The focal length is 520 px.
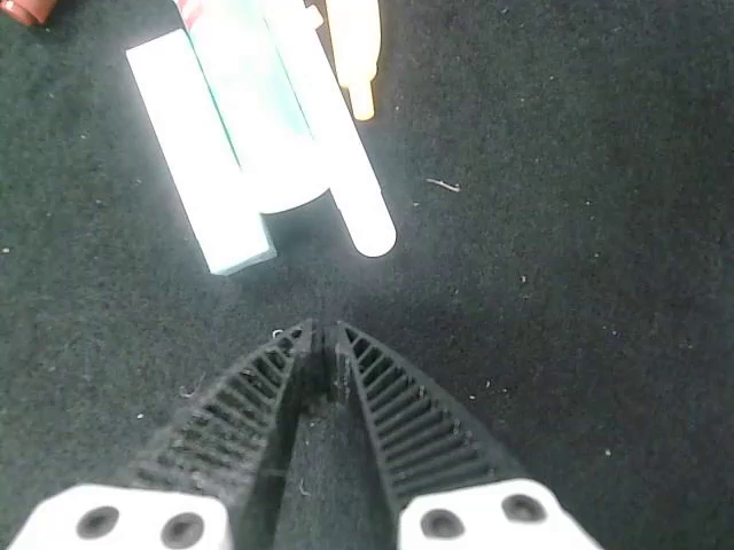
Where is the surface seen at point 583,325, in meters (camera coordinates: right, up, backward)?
(0.062, -0.015, -0.158)

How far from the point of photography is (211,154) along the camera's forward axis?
148 millimetres

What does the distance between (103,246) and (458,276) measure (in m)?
0.108

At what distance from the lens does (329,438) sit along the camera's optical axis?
15.1cm

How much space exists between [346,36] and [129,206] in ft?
0.275

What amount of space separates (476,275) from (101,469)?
124mm

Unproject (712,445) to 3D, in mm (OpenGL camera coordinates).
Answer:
(99, -51, -154)

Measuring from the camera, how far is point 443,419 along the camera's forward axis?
9.9 cm

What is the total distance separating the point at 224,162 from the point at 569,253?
0.107 m

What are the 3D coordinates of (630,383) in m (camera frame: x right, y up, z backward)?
(0.075, -0.032, -0.156)

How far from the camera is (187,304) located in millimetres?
156

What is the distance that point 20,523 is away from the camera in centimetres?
14.8

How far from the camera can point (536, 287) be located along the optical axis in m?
0.159

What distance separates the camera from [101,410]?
0.153 metres

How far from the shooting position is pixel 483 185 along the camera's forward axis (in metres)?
0.162

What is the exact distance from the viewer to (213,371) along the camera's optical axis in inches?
6.05

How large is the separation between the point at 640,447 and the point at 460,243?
0.081 m

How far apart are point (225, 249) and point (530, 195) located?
93 millimetres
